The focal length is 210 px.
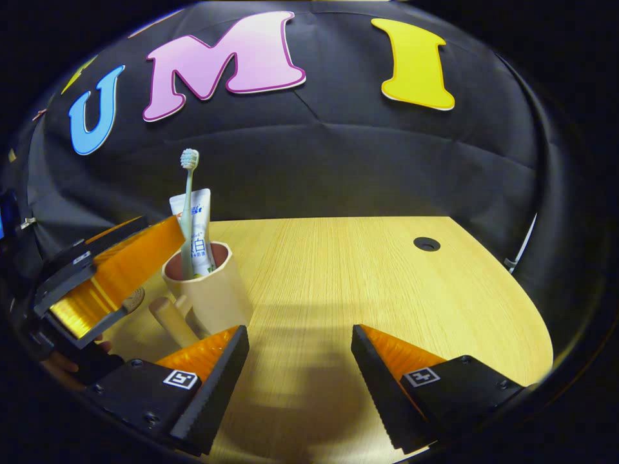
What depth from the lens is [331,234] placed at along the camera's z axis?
15.61 inches

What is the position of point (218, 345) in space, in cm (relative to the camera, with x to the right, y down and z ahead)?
(-5.5, 7.9, 9.9)

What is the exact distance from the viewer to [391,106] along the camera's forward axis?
1.002 feet

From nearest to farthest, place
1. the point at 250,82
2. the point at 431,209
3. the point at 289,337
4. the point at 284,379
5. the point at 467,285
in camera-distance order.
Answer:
the point at 284,379, the point at 289,337, the point at 467,285, the point at 250,82, the point at 431,209

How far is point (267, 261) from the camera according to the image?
328mm

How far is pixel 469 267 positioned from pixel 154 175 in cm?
71.5

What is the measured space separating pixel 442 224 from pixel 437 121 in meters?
0.259

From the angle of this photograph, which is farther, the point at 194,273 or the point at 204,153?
the point at 204,153

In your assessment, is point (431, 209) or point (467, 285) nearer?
point (467, 285)

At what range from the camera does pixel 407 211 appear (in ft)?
1.495

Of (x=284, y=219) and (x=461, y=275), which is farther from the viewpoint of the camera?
(x=284, y=219)

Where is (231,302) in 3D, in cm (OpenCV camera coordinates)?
(-7.6, 7.9, 18.4)

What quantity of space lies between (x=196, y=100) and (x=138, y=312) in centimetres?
45.2

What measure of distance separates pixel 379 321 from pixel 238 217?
427 mm

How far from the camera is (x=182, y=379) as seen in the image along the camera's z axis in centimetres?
5.4

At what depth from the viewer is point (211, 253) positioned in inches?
7.98

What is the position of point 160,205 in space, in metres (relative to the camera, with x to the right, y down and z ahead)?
(-0.433, -0.091, 0.487)

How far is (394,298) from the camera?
0.229 meters

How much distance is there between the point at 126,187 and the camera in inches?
16.85

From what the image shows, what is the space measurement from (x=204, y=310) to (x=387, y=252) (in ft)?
0.922

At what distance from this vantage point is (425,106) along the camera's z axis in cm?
29.2

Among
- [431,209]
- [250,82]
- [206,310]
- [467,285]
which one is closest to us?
[206,310]

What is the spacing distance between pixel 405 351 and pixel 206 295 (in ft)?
0.544
